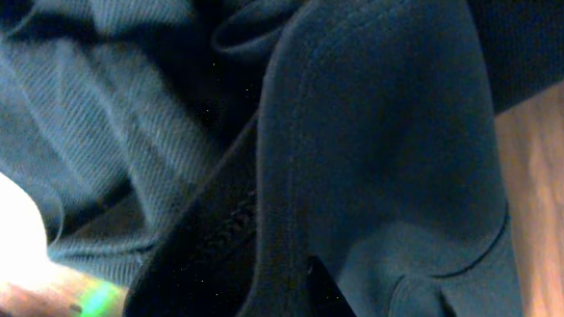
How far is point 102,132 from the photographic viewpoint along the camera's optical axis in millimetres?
80

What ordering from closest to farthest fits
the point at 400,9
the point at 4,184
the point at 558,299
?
the point at 400,9, the point at 4,184, the point at 558,299

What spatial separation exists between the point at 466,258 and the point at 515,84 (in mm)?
71

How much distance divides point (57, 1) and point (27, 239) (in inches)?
4.24

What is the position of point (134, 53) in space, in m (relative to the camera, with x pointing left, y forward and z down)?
(0.032, 0.075, -0.023)

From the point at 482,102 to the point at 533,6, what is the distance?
0.87 inches

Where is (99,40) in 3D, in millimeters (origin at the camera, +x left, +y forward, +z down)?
(41, 76, -26)

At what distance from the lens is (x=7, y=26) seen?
77mm

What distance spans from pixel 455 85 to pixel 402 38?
19 mm

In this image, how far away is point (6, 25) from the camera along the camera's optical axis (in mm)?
77

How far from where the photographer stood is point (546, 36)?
0.069m

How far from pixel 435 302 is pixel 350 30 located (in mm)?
127

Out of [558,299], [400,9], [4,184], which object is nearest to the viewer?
[400,9]

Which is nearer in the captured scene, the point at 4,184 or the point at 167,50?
the point at 167,50

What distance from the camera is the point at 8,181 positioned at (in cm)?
12.2

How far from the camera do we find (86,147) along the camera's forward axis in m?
0.083

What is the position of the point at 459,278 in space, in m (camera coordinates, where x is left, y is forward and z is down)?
(-0.069, 0.127, 0.046)

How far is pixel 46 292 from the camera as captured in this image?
16.3cm

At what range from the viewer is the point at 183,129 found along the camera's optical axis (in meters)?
0.074

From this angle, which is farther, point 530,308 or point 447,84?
point 530,308

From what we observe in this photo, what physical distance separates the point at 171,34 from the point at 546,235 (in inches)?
5.60

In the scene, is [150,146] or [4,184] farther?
[4,184]

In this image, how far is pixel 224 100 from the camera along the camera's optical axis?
3.18 inches
